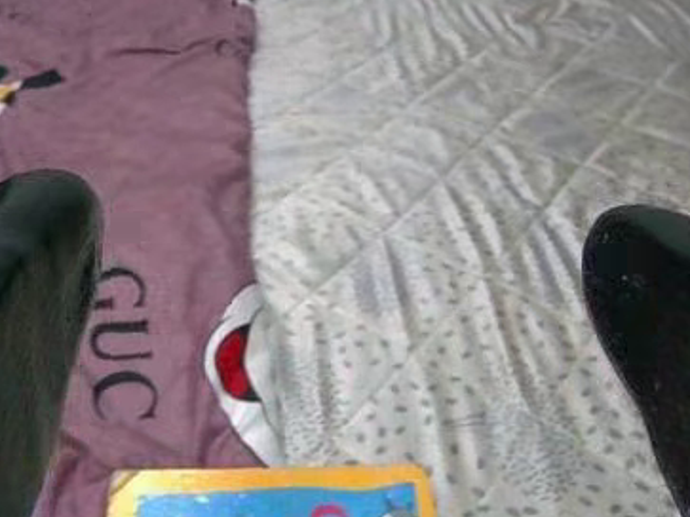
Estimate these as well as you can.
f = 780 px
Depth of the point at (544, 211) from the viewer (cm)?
67.3 centimeters
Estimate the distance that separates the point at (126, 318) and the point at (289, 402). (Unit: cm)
13.1 centimeters
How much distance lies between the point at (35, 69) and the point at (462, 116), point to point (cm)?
44.9 centimeters
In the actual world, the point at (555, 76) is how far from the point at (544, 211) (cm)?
23.6 centimeters
